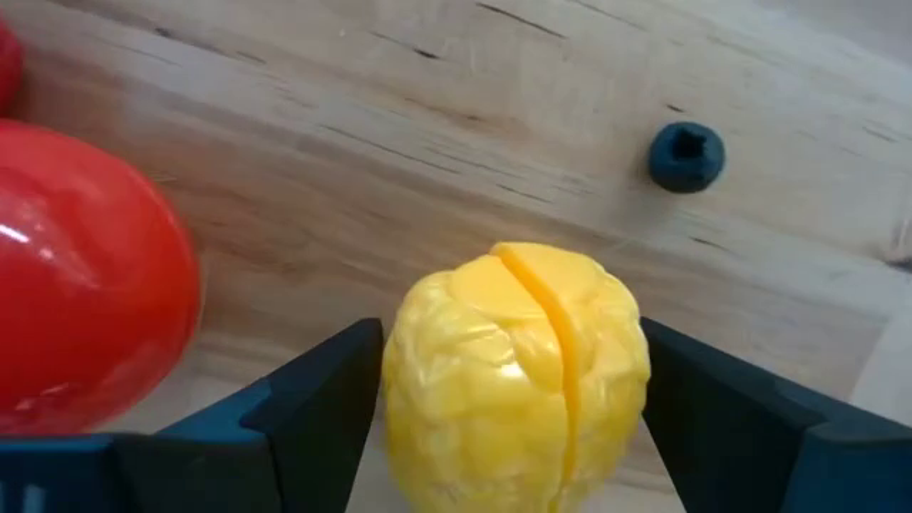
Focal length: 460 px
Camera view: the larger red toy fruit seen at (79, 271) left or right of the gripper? Looks like left.
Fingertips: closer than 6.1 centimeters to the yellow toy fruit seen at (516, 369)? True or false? true
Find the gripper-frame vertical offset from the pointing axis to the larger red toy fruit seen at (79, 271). About 3 centimeters up.
